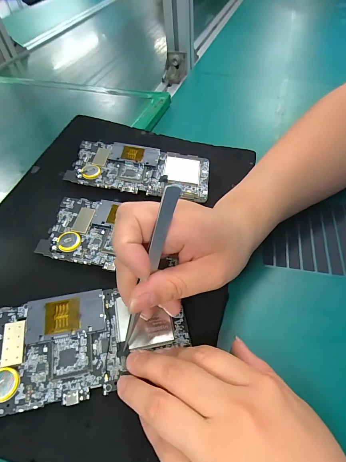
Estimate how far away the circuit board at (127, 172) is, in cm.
31.0
